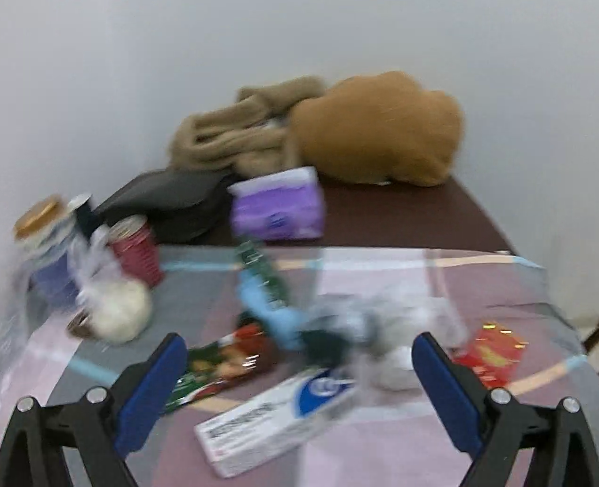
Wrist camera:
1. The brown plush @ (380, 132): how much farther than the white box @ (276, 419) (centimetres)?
Roughly 34.8 centimetres
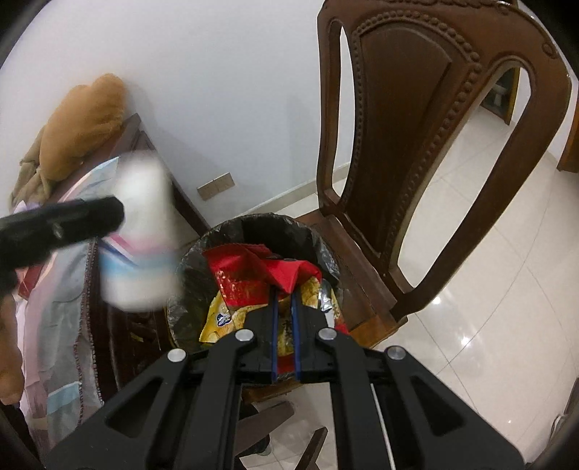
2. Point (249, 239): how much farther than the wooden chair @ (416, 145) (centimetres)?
Roughly 11.0 centimetres
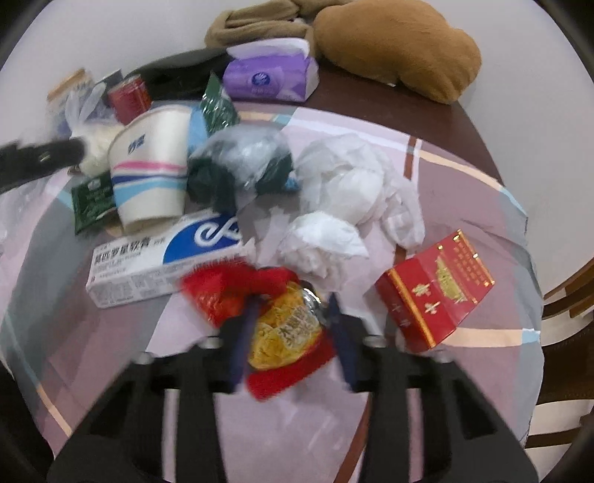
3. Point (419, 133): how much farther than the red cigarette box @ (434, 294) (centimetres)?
Roughly 15.0 centimetres
